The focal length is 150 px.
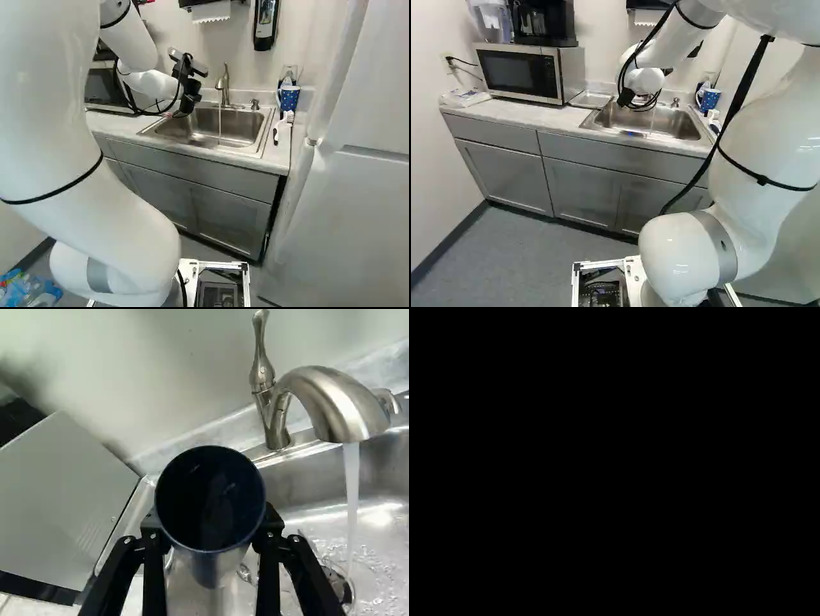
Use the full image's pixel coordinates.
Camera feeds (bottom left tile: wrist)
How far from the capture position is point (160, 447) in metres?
0.53

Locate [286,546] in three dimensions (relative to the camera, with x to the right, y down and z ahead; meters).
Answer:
(0.059, 0.060, 0.118)

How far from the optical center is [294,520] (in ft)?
1.46

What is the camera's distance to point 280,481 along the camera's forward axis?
39.5 cm

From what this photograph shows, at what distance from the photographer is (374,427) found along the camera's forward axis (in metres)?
0.12

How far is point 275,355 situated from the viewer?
347mm

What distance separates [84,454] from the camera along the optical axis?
1.363ft

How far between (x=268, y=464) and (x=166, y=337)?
37.3 centimetres

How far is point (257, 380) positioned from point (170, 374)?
0.23 meters

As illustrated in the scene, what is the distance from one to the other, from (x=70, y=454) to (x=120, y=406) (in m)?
0.19

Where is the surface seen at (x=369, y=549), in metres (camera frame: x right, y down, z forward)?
(0.367, 0.187, 0.341)

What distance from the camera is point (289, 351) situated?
0.34 m

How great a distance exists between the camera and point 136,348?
0.35m

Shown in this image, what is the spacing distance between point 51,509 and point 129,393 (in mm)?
338

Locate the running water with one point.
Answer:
(351, 495)

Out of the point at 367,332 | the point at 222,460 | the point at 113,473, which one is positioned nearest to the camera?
the point at 222,460

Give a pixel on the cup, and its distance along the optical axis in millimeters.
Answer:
[210,500], 168 millimeters

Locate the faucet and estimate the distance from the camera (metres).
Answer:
[336, 401], 0.127 metres

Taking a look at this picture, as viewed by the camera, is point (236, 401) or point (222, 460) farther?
point (236, 401)
